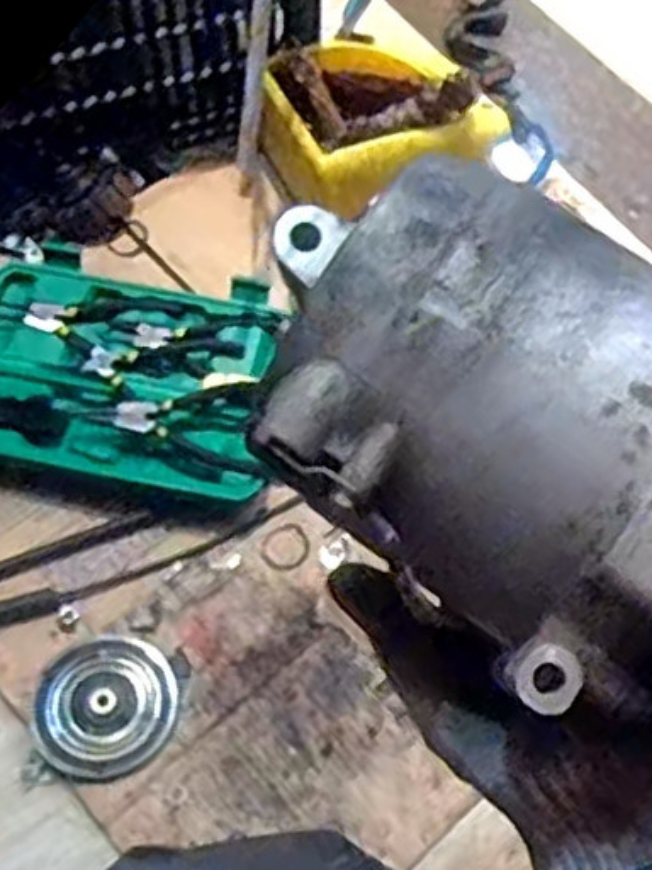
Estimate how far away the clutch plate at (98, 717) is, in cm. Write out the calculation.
Opposite edges: (32, 706), (181, 706)
Physical span: about 11.4 cm
Span in the image = 181 - 32 = 149 px
Focal length: about 1020 px
Depth = focal length * physical span / span in the image = 1020 * 11.4 / 149 = 78.0 cm
